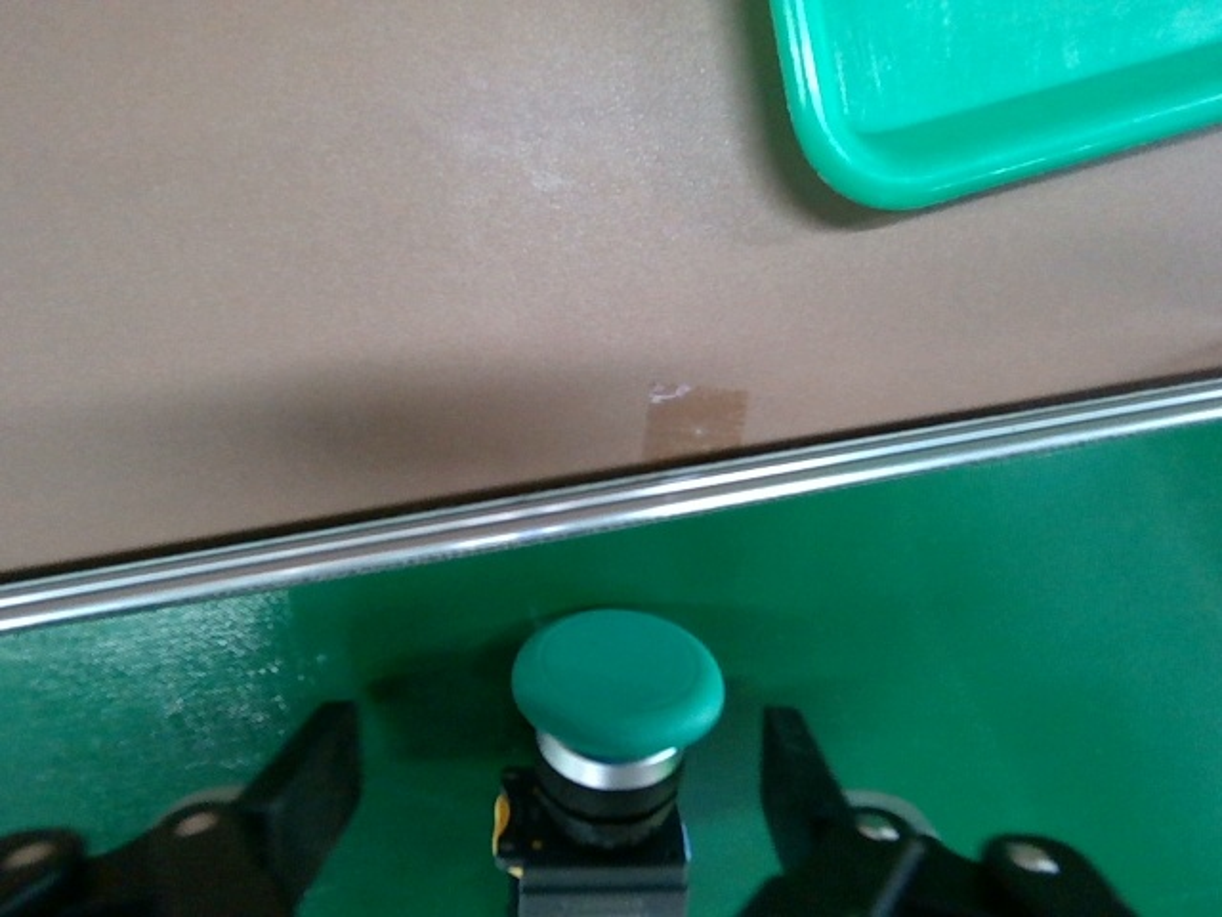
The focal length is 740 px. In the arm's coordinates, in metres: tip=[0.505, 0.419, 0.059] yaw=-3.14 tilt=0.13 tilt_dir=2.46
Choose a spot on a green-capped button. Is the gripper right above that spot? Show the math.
Green-capped button: pixel (615, 688)
Where the gripper would land: (567, 730)
Gap right in the image ≈ 0.009 m
Gap up in the image ≈ 0.021 m
Image right, in the arm's axes = (cos(yaw), sin(yaw)) = (cos(-3.14), sin(-3.14)) = (-1.000, -0.002)
Image up, in the arm's axes = (-sin(yaw), cos(yaw)) = (0.002, -1.000)
Move = gap right × image right + gap up × image up = 0.009 × (-1.000, -0.002) + 0.021 × (0.002, -1.000) = (-0.009, -0.021) m
New position = tip + move = (0.505, 0.419) + (-0.009, -0.021) = (0.496, 0.398) m
Distance to move = √((-0.009)² + (-0.021)²) = 0.023 m
Lined up (within 0.02 m)? 0.023 ≥ 0.02, so no
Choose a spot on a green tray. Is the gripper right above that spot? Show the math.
Green tray: pixel (993, 96)
Where the gripper would land: (567, 730)
Gap right in the image ≈ 0.126 m
Gap up in the image ≈ 0.151 m
Image right, in the arm's axes = (cos(yaw), sin(yaw)) = (cos(-3.14), sin(-3.14)) = (-1.000, -0.002)
Image up, in the arm's axes = (-sin(yaw), cos(yaw)) = (0.002, -1.000)
Move = gap right × image right + gap up × image up = 0.126 × (-1.000, -0.002) + 0.151 × (0.002, -1.000) = (-0.126, -0.151) m
New position = tip + move = (0.505, 0.419) + (-0.126, -0.151) = (0.379, 0.268) m
Distance to move = √((-0.126)² + (-0.151)²) = 0.197 m
Lined up (within 0.02 m)? 0.197 ≥ 0.02, so no
